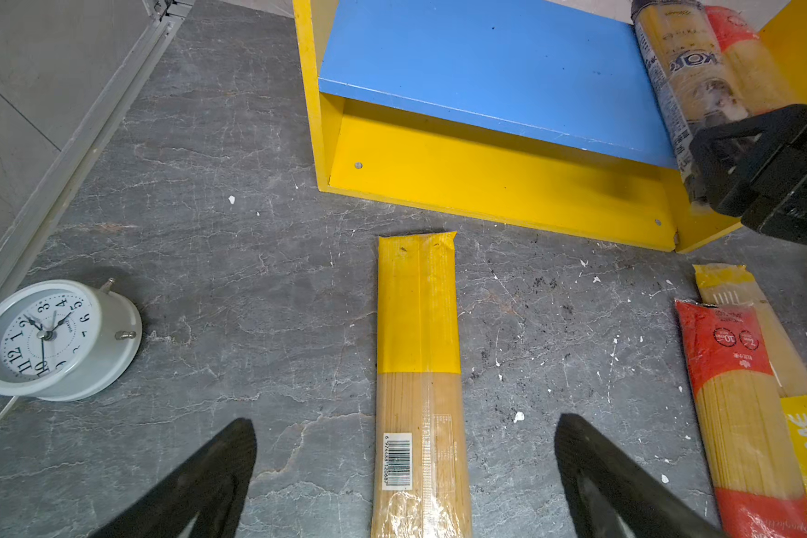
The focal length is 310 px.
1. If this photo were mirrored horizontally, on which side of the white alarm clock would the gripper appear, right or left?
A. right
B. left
B
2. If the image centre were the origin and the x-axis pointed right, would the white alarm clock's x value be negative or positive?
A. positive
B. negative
B
